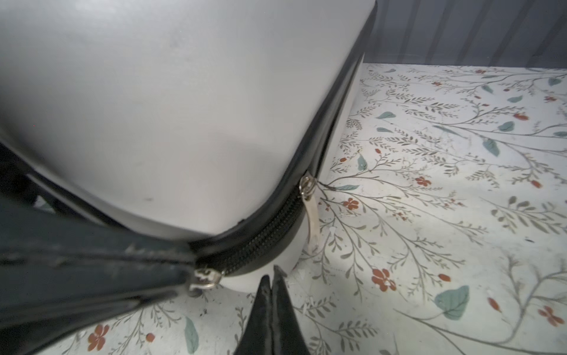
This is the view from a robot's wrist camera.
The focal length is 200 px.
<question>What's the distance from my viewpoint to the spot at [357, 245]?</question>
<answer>approximately 7.7 in</answer>
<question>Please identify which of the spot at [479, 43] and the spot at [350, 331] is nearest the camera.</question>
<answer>the spot at [350, 331]</answer>
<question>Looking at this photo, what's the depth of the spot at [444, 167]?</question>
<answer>approximately 9.5 in</answer>
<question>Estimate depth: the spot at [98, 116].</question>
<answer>approximately 1.9 in</answer>
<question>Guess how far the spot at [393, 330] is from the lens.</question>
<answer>approximately 5.9 in</answer>
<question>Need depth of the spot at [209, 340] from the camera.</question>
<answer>approximately 6.3 in</answer>
